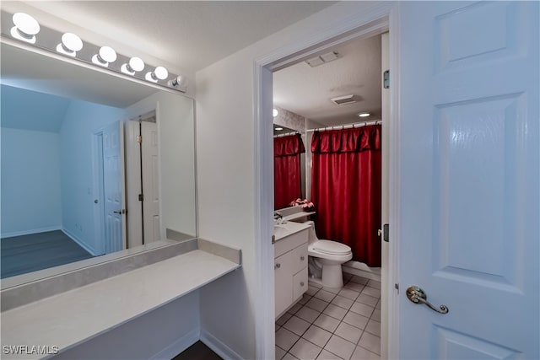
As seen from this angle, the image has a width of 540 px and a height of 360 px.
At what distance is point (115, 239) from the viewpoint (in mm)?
1405

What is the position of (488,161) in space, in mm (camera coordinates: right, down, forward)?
(715, -61, 693)

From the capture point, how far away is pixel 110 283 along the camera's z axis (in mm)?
1238

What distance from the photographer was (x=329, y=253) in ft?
8.01

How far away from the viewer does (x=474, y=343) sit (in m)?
0.73

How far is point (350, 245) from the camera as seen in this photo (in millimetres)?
2865

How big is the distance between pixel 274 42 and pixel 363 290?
2683mm

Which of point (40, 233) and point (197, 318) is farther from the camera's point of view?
point (197, 318)

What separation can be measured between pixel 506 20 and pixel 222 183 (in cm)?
149

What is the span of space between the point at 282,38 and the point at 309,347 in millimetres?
2188

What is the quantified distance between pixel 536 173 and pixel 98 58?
78.6 inches

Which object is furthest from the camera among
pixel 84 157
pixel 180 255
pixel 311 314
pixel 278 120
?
pixel 278 120

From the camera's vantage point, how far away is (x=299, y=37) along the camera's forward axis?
1.15 metres

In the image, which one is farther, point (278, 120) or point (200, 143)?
point (278, 120)

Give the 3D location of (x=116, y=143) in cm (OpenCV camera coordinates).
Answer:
(-106, -25, 145)

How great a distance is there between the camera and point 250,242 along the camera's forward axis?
1.40 m

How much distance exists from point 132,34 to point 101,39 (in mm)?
179

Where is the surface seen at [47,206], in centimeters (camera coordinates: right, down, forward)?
(-124, 15, 118)

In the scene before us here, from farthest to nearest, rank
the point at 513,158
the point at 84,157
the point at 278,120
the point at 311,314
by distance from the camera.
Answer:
the point at 278,120 → the point at 311,314 → the point at 84,157 → the point at 513,158

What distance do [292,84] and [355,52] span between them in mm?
656

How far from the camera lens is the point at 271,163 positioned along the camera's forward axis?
1377 millimetres

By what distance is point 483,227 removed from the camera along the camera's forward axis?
2.31ft

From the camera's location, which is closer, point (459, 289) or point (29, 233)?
point (459, 289)
